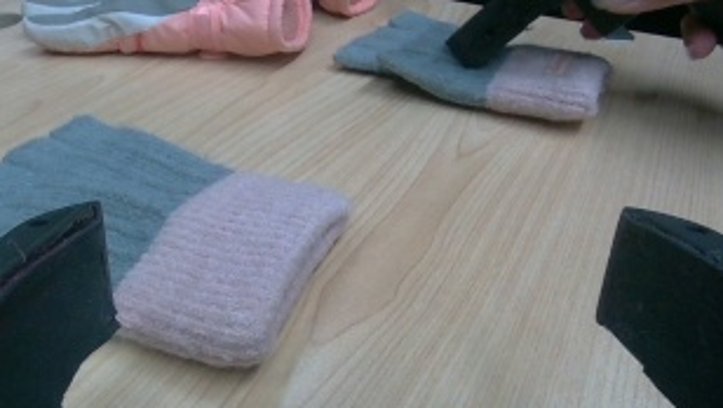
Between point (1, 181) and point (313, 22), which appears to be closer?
point (1, 181)

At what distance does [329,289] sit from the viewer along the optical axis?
175mm

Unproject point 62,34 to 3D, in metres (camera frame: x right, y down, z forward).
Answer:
(-0.197, -0.112, 0.316)

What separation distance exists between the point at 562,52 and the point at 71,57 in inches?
12.43

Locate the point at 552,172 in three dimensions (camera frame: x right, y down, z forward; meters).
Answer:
(0.087, -0.014, 0.243)

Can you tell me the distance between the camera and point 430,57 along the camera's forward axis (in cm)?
31.3

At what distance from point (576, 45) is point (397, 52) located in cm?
14.3

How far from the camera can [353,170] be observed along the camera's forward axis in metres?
0.235

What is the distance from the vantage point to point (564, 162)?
250 mm

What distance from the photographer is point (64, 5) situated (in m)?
0.338

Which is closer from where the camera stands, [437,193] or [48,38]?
[437,193]

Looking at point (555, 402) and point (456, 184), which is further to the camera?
point (456, 184)

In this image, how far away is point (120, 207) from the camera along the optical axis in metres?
0.190

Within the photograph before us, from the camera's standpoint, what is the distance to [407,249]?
0.639 feet

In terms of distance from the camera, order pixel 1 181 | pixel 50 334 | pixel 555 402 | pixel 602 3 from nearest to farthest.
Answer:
pixel 50 334, pixel 555 402, pixel 1 181, pixel 602 3

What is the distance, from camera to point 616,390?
152 mm

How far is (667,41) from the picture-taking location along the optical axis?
396 millimetres

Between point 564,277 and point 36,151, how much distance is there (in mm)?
224

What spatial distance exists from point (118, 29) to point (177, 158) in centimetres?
15.1

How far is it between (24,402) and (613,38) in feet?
1.401

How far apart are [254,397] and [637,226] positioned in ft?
0.343

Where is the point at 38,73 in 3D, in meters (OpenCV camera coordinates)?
(-0.207, -0.084, 0.306)

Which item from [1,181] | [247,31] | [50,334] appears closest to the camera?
[50,334]
